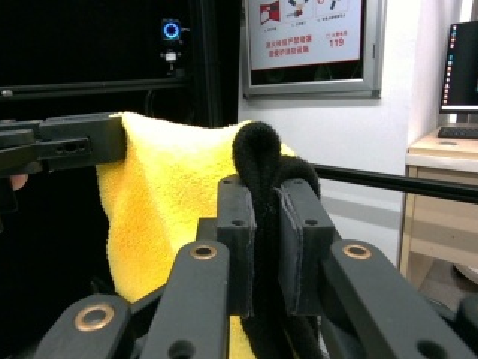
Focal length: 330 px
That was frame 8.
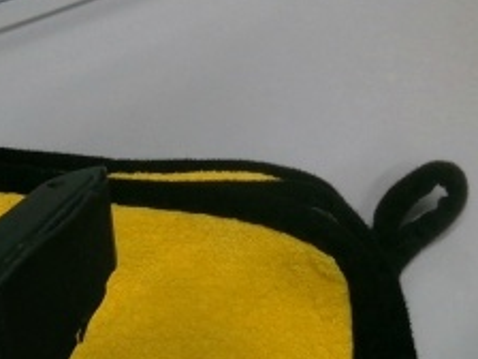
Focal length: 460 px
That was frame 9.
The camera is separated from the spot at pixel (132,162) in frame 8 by one hundred seventy-five millimetres.
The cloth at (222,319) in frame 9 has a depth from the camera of one hundred thirty-four millimetres.
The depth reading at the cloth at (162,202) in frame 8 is one hundred fifty-seven millimetres.
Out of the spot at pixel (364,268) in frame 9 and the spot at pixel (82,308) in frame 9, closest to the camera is the spot at pixel (82,308) in frame 9.
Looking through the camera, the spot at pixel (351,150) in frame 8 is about one thousand two hundred ninety-six millimetres away.
